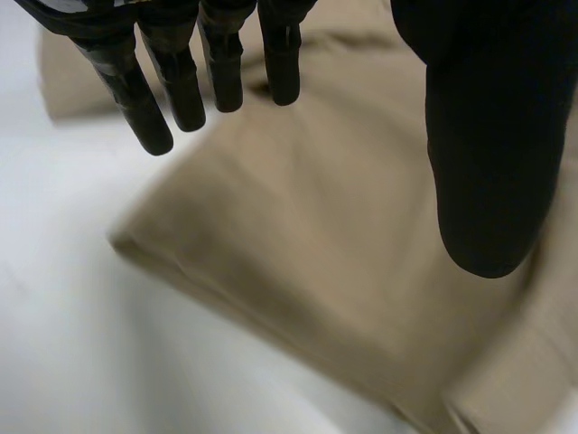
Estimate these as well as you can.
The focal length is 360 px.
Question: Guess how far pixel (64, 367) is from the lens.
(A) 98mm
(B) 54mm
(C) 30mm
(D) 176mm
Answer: D

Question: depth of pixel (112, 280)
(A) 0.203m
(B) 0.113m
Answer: A

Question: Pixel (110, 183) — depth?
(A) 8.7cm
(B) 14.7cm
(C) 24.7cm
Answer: C

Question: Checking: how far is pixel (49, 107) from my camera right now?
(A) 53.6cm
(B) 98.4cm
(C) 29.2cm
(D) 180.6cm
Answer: C

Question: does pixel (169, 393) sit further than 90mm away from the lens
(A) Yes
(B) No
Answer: A

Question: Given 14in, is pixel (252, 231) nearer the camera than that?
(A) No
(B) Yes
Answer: B

